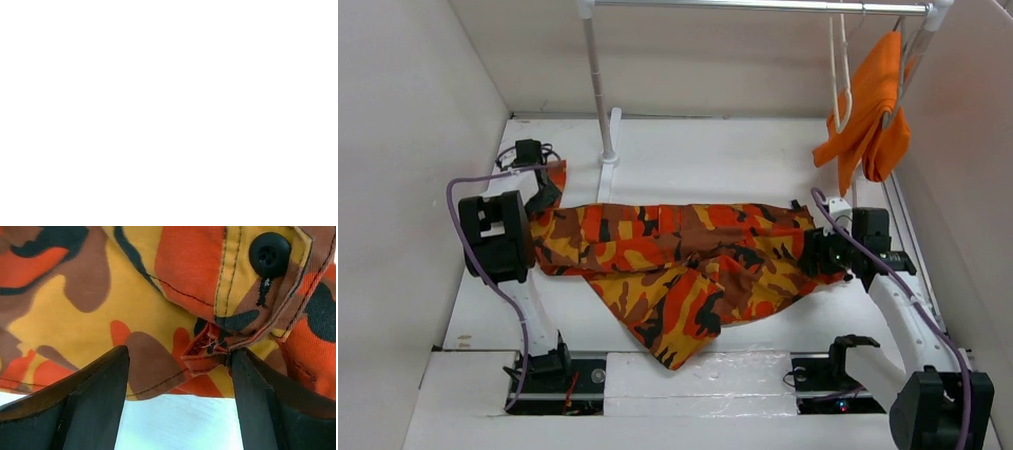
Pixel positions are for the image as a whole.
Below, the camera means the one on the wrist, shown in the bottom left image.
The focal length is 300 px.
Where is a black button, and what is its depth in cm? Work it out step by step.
Location: (269, 253)
Opposite edges: (269, 232), (269, 278)
Size in pixels = 278 − 232 = 46 px
Physical size ≈ 1.9 cm
Depth = focal length × physical size / size in pixels = 300 × 1.9 / 46 = 12.4 cm
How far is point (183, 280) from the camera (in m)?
0.149
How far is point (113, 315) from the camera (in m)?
0.199
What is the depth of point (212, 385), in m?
0.195
